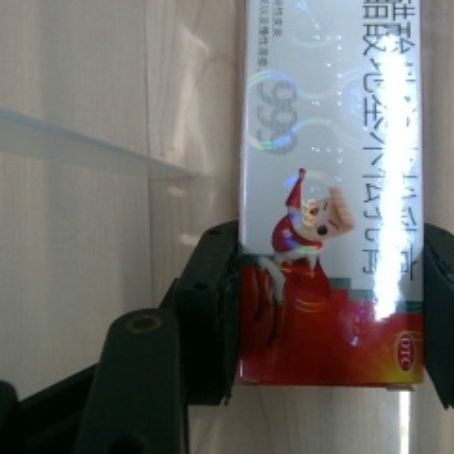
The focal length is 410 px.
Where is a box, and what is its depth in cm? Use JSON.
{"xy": [331, 161], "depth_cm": 9.0}
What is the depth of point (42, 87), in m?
0.134
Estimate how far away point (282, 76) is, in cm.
9.2
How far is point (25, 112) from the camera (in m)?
0.135
